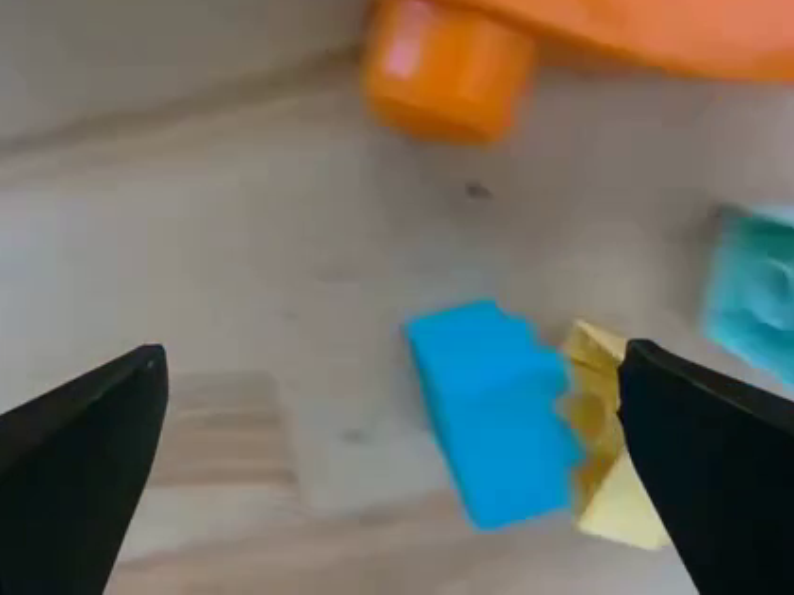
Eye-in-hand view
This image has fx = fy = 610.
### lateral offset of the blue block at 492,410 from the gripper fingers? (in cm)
1.7 to the right

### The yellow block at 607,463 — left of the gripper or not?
No

